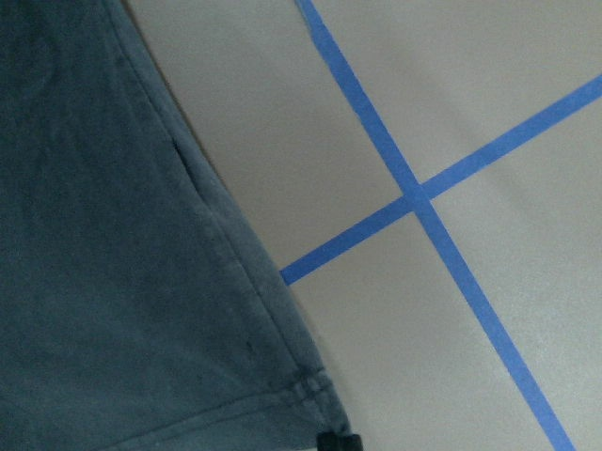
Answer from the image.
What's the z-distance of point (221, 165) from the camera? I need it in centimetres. Approximately 23.9 cm
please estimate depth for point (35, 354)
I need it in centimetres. Approximately 23.6 cm
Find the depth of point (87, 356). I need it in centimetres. Approximately 23.3 cm
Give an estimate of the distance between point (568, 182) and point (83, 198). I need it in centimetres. Approximately 26.0 cm
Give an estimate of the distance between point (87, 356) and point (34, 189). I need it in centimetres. Approximately 9.5 cm
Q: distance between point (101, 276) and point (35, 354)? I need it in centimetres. Approximately 5.7 cm
